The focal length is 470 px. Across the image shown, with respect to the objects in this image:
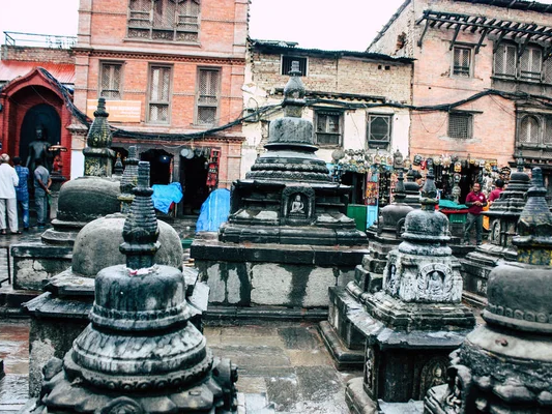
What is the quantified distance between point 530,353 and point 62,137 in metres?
22.5

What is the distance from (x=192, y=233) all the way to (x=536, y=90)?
18615mm

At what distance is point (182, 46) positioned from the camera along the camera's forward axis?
20.4 metres

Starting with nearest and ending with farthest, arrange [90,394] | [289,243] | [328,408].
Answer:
[90,394] < [328,408] < [289,243]

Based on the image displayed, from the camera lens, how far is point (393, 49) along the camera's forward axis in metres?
25.0

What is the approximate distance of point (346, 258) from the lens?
282 inches

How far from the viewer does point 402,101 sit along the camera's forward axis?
851 inches

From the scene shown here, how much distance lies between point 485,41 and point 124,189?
22848 mm

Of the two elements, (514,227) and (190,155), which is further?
(190,155)

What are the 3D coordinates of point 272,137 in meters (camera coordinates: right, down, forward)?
(-0.06, -1.32, 8.98)

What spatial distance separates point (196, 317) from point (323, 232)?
4.09 m

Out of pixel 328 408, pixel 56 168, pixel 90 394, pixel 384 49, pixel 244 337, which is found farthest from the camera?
pixel 384 49

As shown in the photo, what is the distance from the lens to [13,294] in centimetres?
639

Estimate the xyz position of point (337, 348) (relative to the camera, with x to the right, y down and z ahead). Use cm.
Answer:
(72, 166, 557)

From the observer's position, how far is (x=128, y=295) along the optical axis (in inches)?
103

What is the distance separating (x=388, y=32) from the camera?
2598cm

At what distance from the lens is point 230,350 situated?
585 centimetres

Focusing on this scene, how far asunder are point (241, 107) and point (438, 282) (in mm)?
17185

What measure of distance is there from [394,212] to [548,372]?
15.0ft

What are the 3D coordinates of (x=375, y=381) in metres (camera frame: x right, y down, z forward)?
(0.88, 1.55, 4.19)

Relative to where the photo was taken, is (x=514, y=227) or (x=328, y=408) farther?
(x=514, y=227)

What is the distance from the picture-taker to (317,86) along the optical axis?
21.0 metres

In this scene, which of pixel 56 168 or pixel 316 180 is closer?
pixel 316 180
